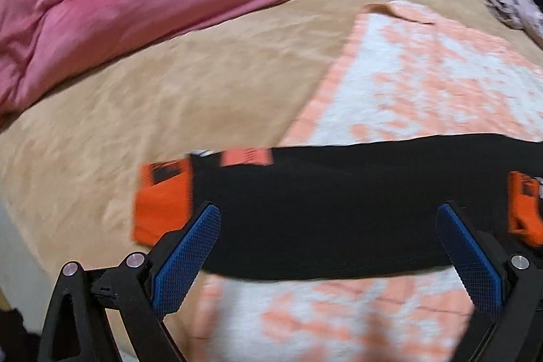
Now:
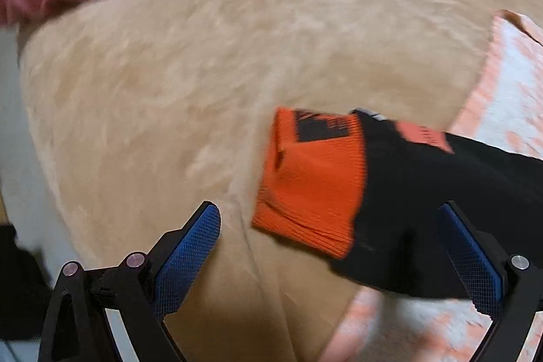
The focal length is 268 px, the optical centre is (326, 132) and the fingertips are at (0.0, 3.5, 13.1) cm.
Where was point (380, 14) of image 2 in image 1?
[227, 61]
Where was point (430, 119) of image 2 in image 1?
[261, 140]
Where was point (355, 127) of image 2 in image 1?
[185, 166]
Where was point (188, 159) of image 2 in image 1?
[102, 211]
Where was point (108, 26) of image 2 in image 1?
[43, 128]
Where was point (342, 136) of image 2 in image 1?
[176, 175]
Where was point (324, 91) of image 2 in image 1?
[176, 143]
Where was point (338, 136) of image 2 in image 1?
[174, 175]
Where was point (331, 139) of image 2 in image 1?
[168, 179]
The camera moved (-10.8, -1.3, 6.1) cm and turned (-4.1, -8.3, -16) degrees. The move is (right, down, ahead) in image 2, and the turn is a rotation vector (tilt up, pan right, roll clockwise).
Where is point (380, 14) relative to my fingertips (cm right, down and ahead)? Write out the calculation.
Same point in image 1: (227, 61)
Lens distortion: too large to triangulate
Depth ~ 27.1 cm
Right of the camera ~ 6.0 cm
Down from the camera ~ -13.0 cm
From the fingertips = (right, down, depth) - fingertips = (6.0, -13.0, 27.1) - (0.0, 3.5, 13.1) = (6.0, -16.5, 14.0) cm
Would closing now pinch that exact spot? no
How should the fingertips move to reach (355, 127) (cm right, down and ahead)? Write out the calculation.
Same point in image 1: (185, 166)
Lens distortion: too large to triangulate
Depth ~ 16.0 cm
Right of the camera = (x - centre x) * depth / focal length = (355 - 326) * 16.0 / 268 = 1.7 cm
Down from the camera = (y - centre y) * depth / focal length = (127 - 132) * 16.0 / 268 = -0.3 cm
From the fingertips = (right, down, depth) - fingertips = (1.7, -0.3, 16.0) - (0.0, 3.5, 13.1) = (1.7, -3.8, 2.9) cm
Would closing now pinch that exact spot? no
